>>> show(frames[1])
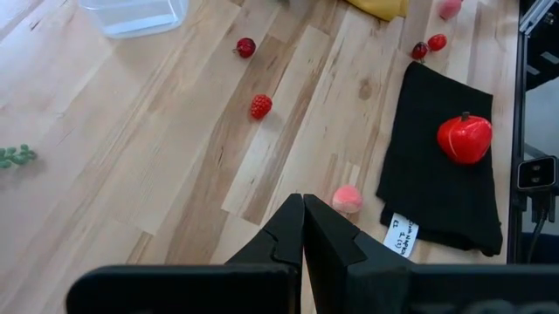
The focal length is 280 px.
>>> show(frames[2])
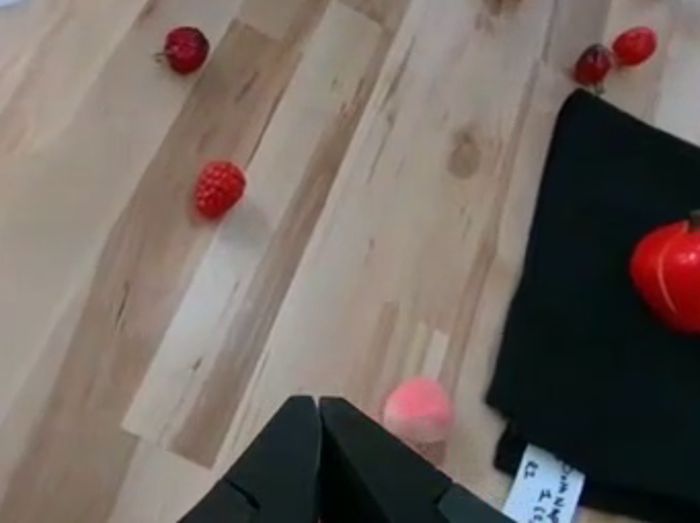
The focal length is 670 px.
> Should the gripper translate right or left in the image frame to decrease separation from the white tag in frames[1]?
right
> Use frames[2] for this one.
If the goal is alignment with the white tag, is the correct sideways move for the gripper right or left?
right
